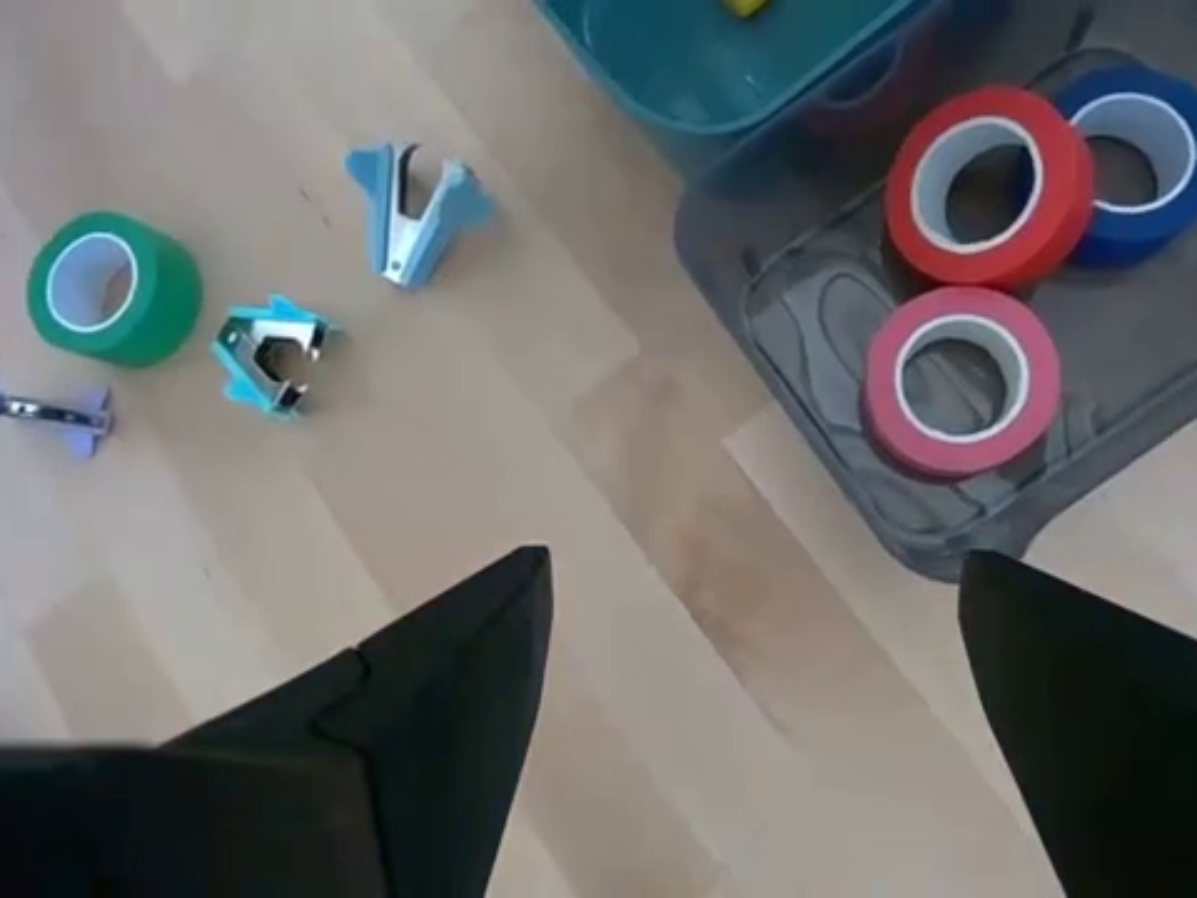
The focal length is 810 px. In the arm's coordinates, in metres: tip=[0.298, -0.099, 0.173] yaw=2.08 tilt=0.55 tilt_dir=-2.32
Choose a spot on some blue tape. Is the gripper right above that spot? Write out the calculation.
Blue tape: at (1130, 103)
Where the gripper would land: (815, 578)
Error right in the picture ~ 0.109 m
Error up in the picture ~ 0.158 m
Picture right, in the arm's axes = (cos(yaw), sin(yaw)) = (cos(2.08), sin(2.08)) = (-0.487, 0.873)
Picture up, in the arm's axes = (-sin(yaw), cos(yaw)) = (-0.873, -0.487)
Move = error right * picture right + error up * picture up = 0.109 * (-0.487, 0.873) + 0.158 * (-0.873, -0.487) = (-0.191, 0.018) m
Target = tip + move = (0.298, -0.099) + (-0.191, 0.018) = (0.107, -0.081) m
Distance to move = sqrt((-0.191)**2 + 0.018**2) = 0.192 m
Lined up (within 0.02 m)? 0.192 >= 0.02, so no
